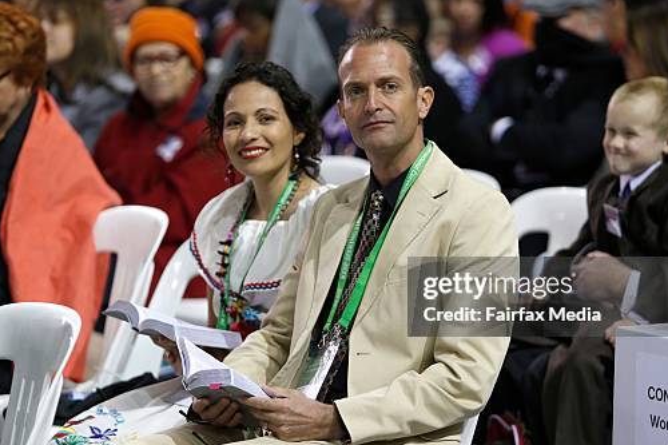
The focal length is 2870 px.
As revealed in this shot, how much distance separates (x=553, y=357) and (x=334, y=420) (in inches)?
79.2

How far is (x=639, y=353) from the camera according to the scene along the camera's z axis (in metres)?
7.33

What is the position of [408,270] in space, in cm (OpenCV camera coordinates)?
(19, 12, 717)

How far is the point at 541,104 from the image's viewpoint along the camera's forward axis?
1260cm

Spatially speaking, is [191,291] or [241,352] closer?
[241,352]

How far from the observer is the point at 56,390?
306 inches

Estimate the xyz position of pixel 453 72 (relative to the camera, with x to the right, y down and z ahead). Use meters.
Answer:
(0.64, -0.80, 15.25)

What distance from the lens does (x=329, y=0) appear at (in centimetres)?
1877

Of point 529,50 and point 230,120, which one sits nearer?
point 230,120

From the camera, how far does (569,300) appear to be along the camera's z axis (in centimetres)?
902

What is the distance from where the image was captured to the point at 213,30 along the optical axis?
20555 mm

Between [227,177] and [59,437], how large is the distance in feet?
4.93

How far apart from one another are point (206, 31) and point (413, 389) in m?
14.2

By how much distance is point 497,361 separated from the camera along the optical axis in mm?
6908

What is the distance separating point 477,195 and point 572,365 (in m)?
1.41

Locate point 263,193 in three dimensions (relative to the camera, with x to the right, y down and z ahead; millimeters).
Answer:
(-213, -89, 8711)

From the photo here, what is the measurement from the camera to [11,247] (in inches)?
392

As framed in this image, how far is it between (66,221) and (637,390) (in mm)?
3433

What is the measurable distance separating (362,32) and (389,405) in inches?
48.5

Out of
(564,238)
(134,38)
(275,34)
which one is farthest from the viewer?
(275,34)

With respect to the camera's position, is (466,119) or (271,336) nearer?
(271,336)

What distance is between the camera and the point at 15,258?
32.7 feet

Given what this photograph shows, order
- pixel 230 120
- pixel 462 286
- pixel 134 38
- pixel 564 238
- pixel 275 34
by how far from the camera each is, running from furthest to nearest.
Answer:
pixel 275 34
pixel 134 38
pixel 564 238
pixel 230 120
pixel 462 286
